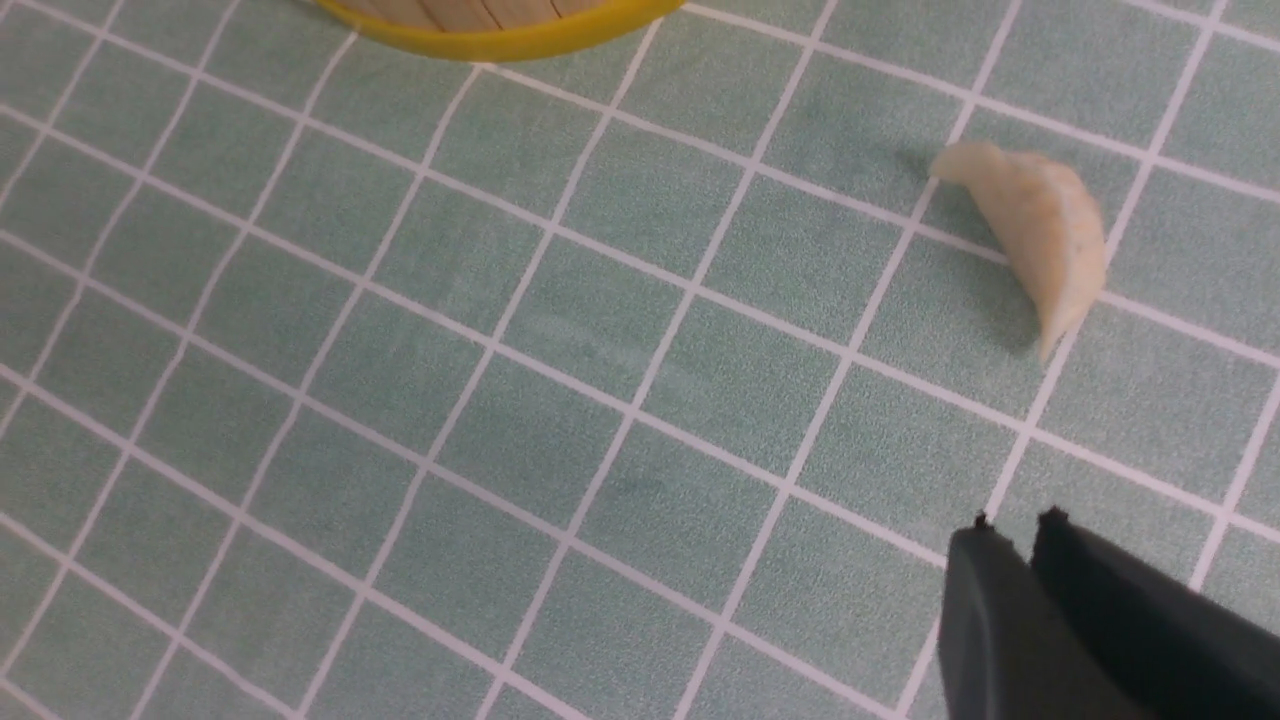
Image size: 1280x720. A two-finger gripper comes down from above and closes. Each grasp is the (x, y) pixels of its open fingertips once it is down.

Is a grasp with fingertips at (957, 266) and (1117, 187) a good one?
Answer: Yes

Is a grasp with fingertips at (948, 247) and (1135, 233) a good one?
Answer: Yes

